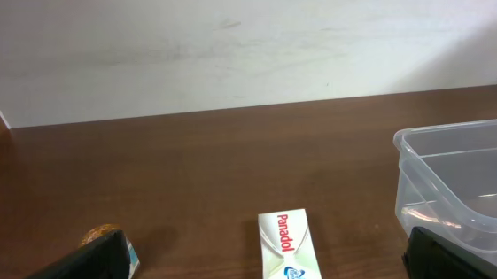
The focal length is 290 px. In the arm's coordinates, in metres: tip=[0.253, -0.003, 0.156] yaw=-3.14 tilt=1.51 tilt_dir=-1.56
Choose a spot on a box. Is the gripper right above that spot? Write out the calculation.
Box: pixel (287, 251)
Going straight down, the gripper lands: below the picture
Error right in the picture ≈ 0.005 m
Error up in the picture ≈ 0.108 m
Picture right, in the arm's axes = (cos(yaw), sin(yaw)) = (cos(-3.14), sin(-3.14)) = (-1.000, -0.002)
Picture up, in the arm's axes = (-sin(yaw), cos(yaw)) = (0.002, -1.000)
Move = error right × picture right + error up × picture up = 0.005 × (-1.000, -0.002) + 0.108 × (0.002, -1.000) = (-0.005, -0.108) m
New position = tip + move = (0.253, -0.003) + (-0.005, -0.108) = (0.248, -0.111) m
Distance to move = √((-0.005)² + (-0.108)²) = 0.108 m
Lined up (within 0.02 m)? 0.108 ≥ 0.02, so no
